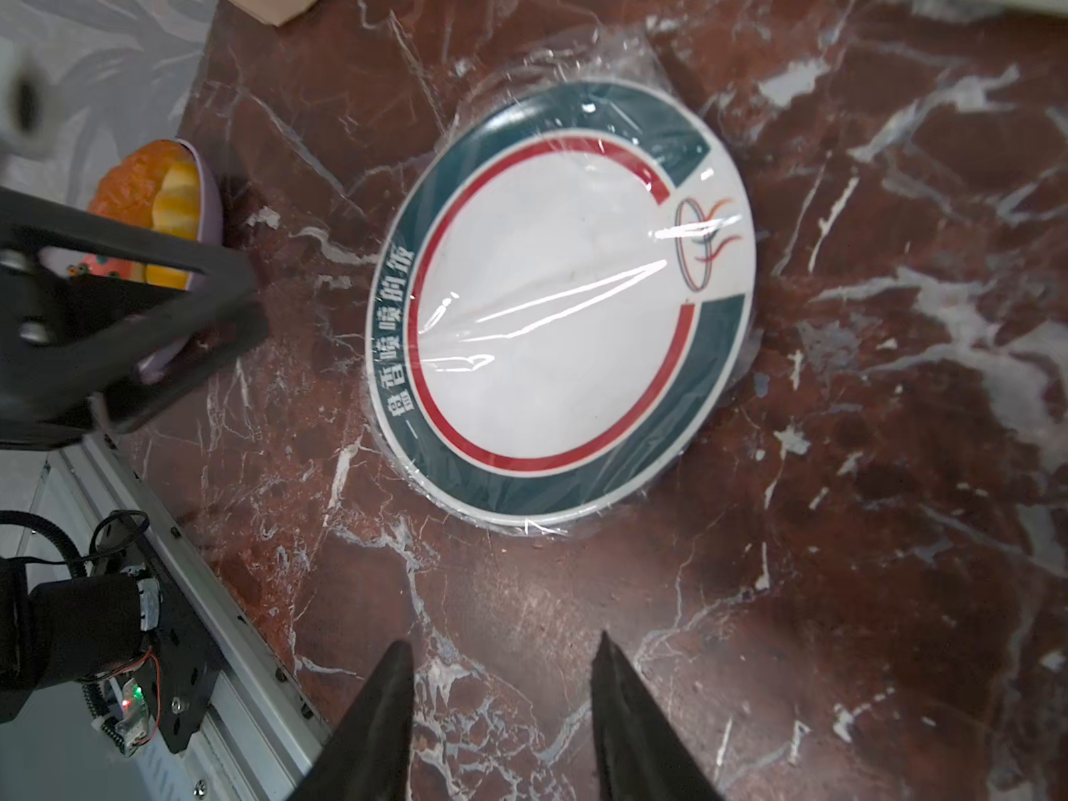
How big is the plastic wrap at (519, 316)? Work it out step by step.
Physical size ≈ 18.7 cm
Opposite edges: (374, 423), (731, 162)
Size in the image = √((731 − 374)² + (423 − 162)²) = 442 px
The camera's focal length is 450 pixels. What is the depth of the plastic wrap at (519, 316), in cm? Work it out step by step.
Depth = focal length × physical size / size in the image = 450 × 18.7 / 442 = 19.0 cm
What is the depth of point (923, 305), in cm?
14.1
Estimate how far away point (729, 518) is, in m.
0.161
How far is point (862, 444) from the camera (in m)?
0.144
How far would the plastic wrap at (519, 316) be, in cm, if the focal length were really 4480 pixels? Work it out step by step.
Depth = focal length × physical size / size in the image = 4480 × 18.7 / 442 = 189.5 cm
